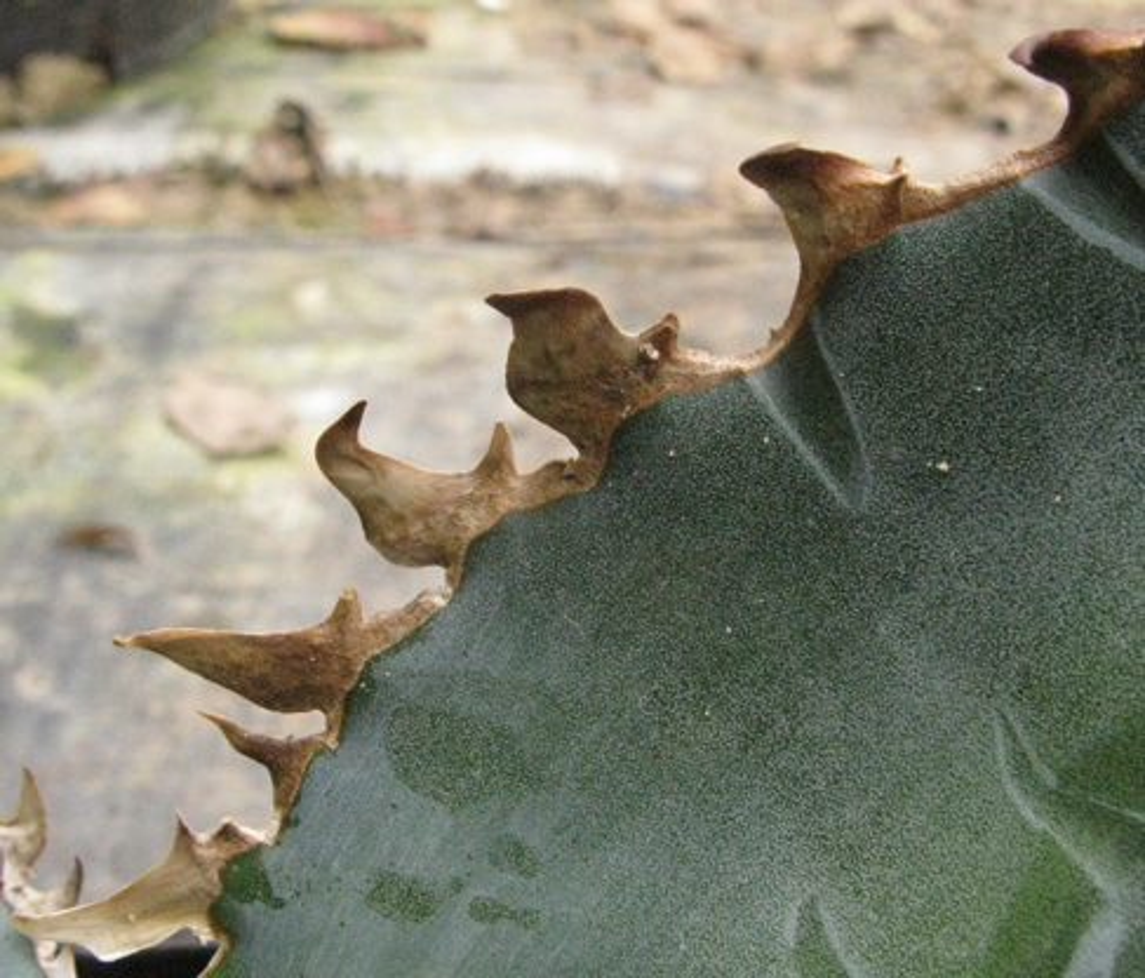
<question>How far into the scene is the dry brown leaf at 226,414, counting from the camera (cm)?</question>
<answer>approximately 32.5 cm</answer>
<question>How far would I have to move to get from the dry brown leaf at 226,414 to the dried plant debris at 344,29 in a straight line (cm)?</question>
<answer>approximately 13.5 cm</answer>
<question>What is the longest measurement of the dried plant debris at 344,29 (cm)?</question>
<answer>approximately 3.1 cm</answer>
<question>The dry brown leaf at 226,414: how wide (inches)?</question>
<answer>approximately 0.5 in</answer>
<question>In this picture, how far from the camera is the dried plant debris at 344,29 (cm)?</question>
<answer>approximately 43.2 cm</answer>
